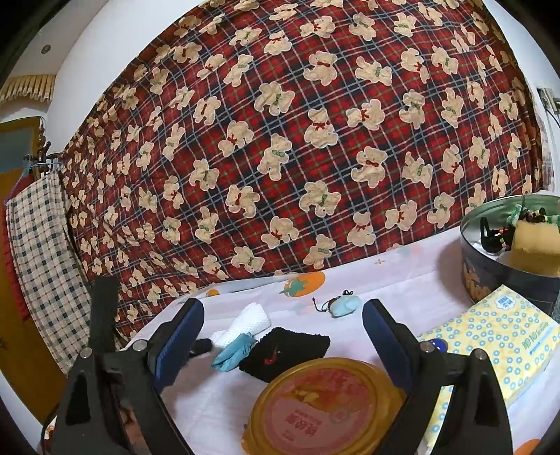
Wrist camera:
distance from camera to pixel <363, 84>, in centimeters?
29.3 centimeters
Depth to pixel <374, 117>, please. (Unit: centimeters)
30.8 centimeters
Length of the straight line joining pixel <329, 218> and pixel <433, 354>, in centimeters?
34.5 centimeters
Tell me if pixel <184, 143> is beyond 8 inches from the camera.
yes
